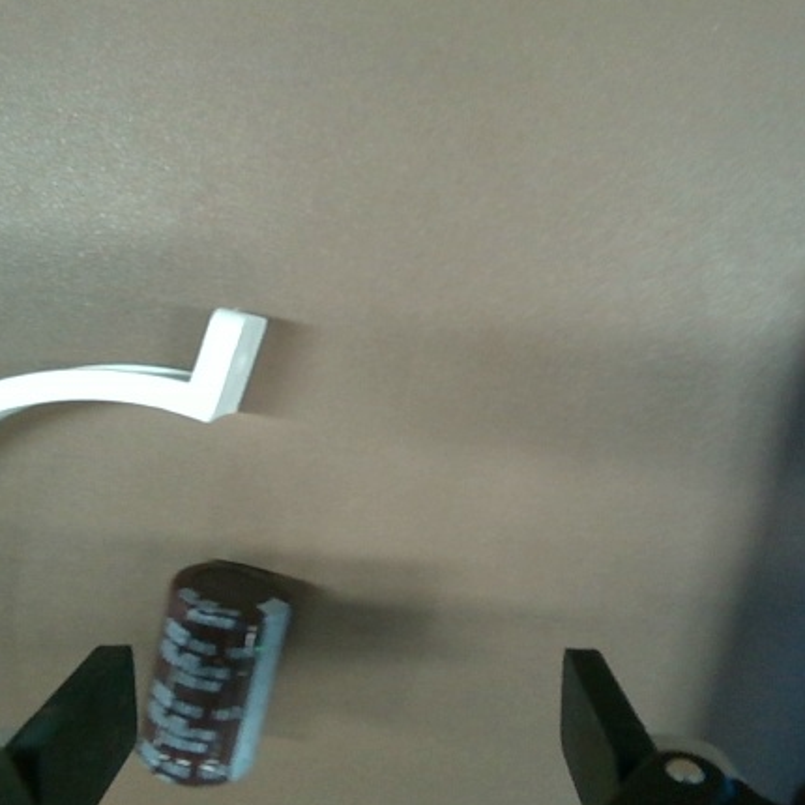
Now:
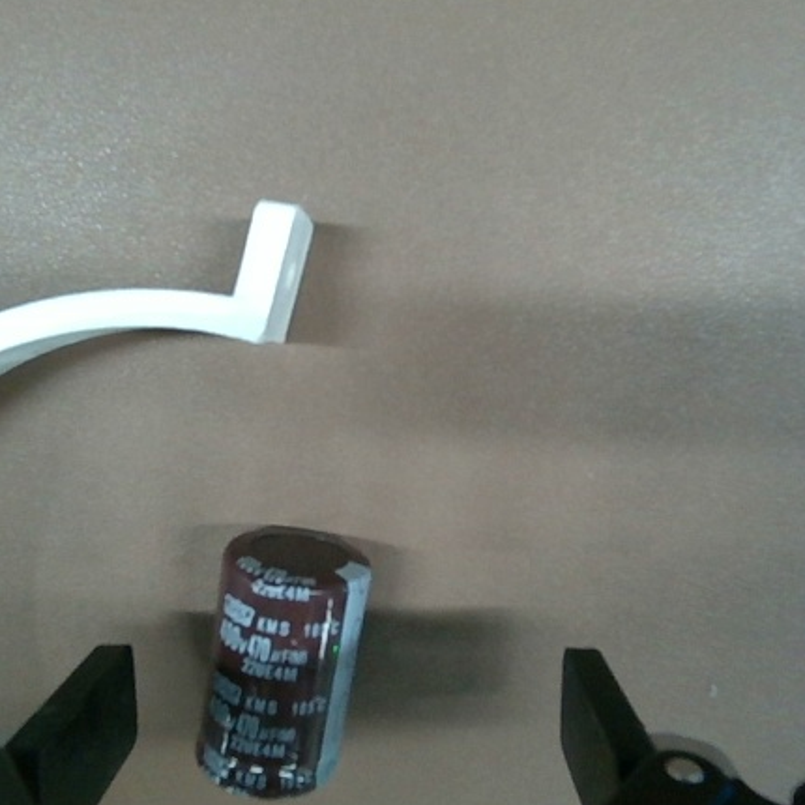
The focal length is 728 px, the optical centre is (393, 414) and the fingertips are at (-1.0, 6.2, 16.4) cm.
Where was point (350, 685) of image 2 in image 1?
[273, 697]
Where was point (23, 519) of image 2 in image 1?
[6, 546]
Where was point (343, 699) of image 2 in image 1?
[260, 708]
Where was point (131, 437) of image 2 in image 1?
[101, 479]
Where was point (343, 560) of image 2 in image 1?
[266, 596]
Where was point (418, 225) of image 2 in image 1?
[355, 325]
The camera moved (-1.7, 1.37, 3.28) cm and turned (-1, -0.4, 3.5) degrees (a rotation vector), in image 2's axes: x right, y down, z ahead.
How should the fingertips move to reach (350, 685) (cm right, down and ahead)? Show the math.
In image 1: (273, 697)
Lens distortion: small
With the camera's turn undone = (273, 697) rotated by (1, 0.4, -3.5) degrees = (296, 689)
Shift in x = 296 - 350 = -54 px
Pixels from centre = 296 - 393 = -97 px
Depth = (focal length × move right - pixels from centre × move ahead) / shift = (728 × (-1.7) - (-97) × 3.28) / (-54) = (-1237.6 - (-318.16)) / (-54) = -919.44 / (-54) = 17.0 cm
Right of the camera = (x - centre x) × depth / focal length = (350 - 393) × 17.0 / 728 = -1.0 cm
Down from the camera = (y - centre y) × depth / focal length = (685 - 414) × 17.0 / 728 = 6.3 cm
From the fingertips = (right, down, depth) - fingertips = (-1.0, 6.3, 17.0) - (-1.0, 6.2, 16.4) = (0.0, 0.1, 0.6) cm
Between the fingers? maybe
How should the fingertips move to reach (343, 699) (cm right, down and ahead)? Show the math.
In image 1: (260, 708)
Lens distortion: small
With the camera's turn undone = (260, 708) rotated by (1, 0.4, -3.5) degrees = (284, 700)
Shift in x = 284 - 343 = -59 px
Pixels from centre = 284 - 393 = -109 px
Depth = (focal length × move right - pixels from centre × move ahead) / shift = (728 × (-1.7) - (-109) × 3.28) / (-59) = (-1237.6 - (-357.52)) / (-59) = -880.08 / (-59) = 14.9 cm
Right of the camera = (x - centre x) × depth / focal length = (343 - 393) × 14.9 / 728 = -1.0 cm
Down from the camera = (y - centre y) × depth / focal length = (699 - 414) × 14.9 / 728 = 5.8 cm
From the fingertips = (right, down, depth) - fingertips = (-1.0, 5.8, 14.9) - (-1.0, 6.2, 16.4) = (0.0, -0.4, -1.5) cm
Between the fingers? yes
